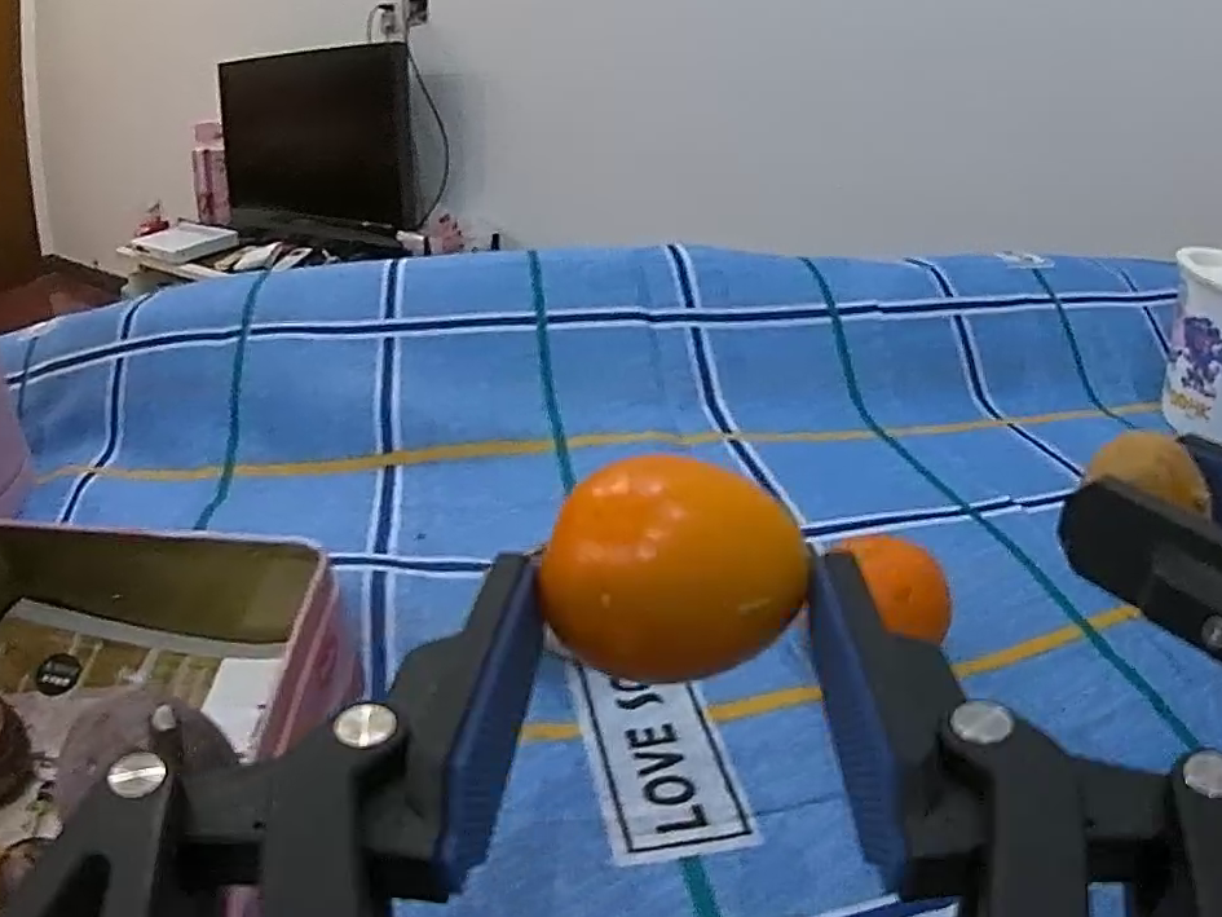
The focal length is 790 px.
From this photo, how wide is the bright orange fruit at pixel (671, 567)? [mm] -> 37 mm
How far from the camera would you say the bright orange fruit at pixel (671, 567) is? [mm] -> 106 mm
